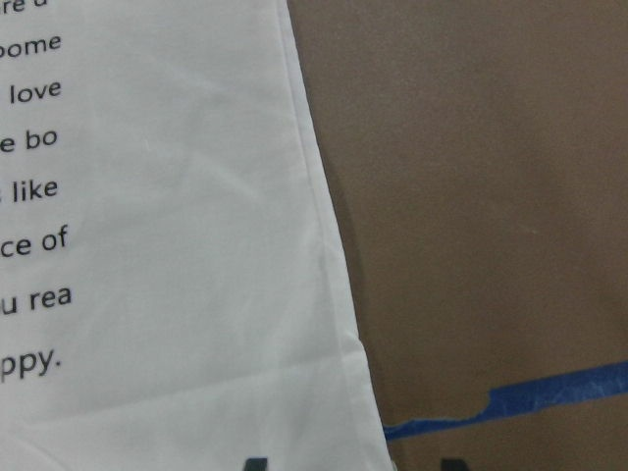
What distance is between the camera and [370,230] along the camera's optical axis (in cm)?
17.3

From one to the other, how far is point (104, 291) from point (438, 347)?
126mm

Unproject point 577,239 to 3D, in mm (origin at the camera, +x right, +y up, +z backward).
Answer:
(96, -2, -167)

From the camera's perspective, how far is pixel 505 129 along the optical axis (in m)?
0.178

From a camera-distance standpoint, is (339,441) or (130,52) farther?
(130,52)

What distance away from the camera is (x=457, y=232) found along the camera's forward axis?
17.0 centimetres

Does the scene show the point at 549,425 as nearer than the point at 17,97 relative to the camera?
Yes

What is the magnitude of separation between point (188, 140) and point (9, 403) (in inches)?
4.67

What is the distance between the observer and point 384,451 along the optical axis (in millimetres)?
154

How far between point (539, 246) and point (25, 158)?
0.207m

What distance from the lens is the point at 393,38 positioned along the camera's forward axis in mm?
191

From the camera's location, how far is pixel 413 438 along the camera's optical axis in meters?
0.156

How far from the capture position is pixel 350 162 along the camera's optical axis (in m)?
0.180

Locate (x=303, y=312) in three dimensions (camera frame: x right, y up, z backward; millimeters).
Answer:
(-4, -28, -164)

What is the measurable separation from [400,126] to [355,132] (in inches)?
0.72

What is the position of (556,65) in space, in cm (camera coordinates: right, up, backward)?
(9.8, 6.8, -18.3)

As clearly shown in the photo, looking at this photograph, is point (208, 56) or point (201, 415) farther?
point (208, 56)

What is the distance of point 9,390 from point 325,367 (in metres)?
0.117

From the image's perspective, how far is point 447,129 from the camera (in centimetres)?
18.0

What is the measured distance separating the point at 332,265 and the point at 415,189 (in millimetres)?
44

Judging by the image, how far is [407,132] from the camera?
18.1cm
